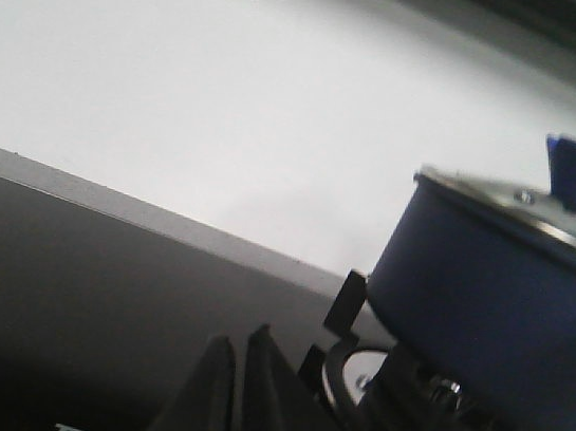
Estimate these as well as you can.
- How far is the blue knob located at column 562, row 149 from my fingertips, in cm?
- The gap is 26.6 centimeters.
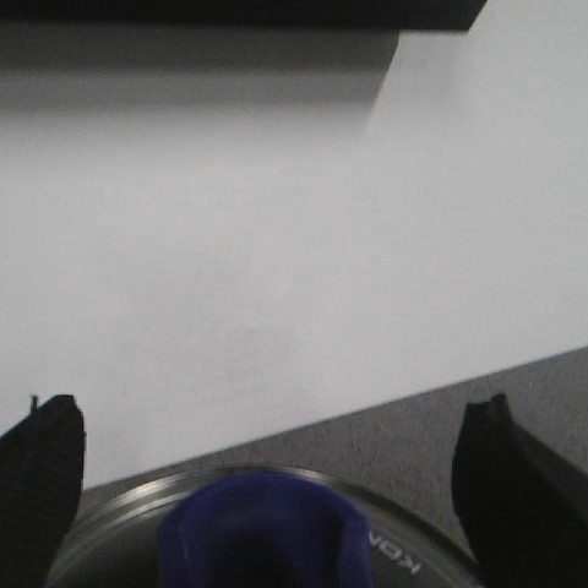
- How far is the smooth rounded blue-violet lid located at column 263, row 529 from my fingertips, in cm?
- The gap is 6.3 centimeters.
